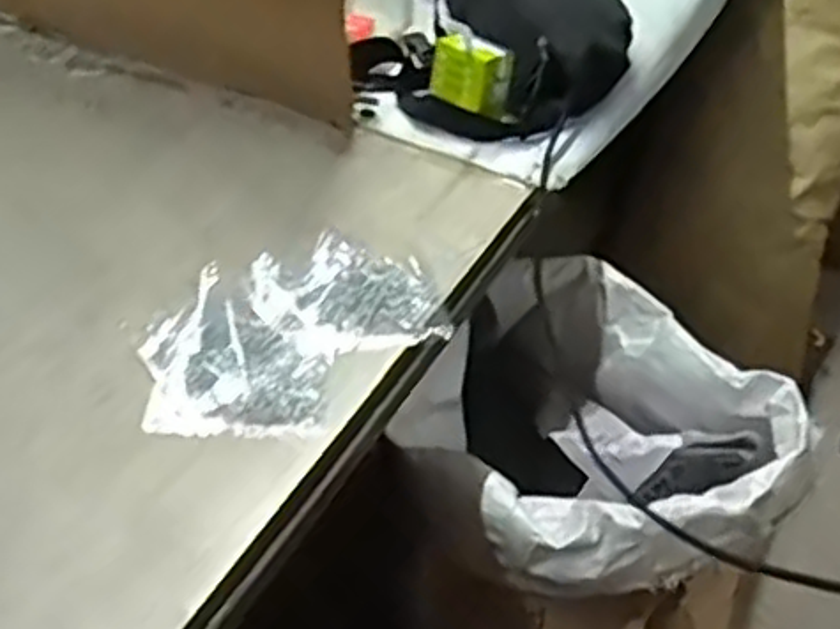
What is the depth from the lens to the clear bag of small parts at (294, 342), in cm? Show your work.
Edge pixels: (144, 408), (452, 328)
True size across the view: about 19.3 cm
Size in pixels = sqrt((452 - 144)^2 + (408 - 328)^2) = 318 px
Focal length: about 990 px
Distance from the camera = focal length * true size / size in pixels = 990 * 19.3 / 318 = 60.1 cm
